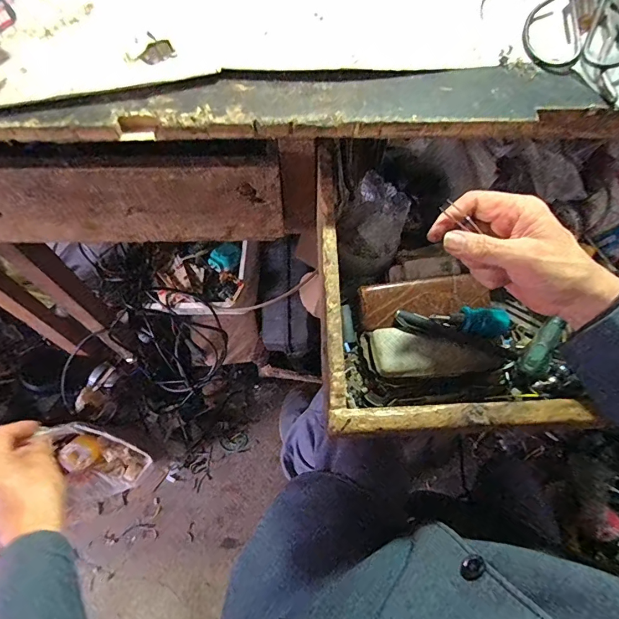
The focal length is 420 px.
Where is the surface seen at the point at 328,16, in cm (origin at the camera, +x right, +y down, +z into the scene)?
(1.8, -29.2, 41.7)

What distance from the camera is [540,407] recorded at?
36.0cm

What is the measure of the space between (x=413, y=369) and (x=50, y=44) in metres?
0.47

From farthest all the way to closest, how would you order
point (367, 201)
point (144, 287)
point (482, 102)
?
1. point (144, 287)
2. point (367, 201)
3. point (482, 102)

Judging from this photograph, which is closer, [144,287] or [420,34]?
[420,34]

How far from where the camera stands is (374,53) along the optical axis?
0.39 metres

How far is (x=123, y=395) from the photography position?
95.8 centimetres

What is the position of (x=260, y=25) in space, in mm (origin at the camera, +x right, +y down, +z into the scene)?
(-48, -276, 406)

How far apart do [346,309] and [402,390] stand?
0.11 meters

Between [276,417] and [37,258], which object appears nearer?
[37,258]

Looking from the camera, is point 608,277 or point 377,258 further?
point 377,258

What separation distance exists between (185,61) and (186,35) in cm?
3.6

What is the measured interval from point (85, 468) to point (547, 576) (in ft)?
2.78

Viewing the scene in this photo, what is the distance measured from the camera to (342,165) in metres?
0.49

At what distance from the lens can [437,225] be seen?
1.164ft

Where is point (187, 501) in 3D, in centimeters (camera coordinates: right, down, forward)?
(-28.0, 43.9, 95.8)

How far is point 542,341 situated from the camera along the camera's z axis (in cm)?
46.2

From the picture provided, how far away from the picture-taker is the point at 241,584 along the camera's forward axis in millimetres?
499

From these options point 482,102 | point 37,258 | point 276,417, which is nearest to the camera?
point 482,102

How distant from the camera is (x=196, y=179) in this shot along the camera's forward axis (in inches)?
17.41

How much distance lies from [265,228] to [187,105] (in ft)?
0.61

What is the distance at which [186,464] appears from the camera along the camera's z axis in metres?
1.00

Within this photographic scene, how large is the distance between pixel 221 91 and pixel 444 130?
200 millimetres
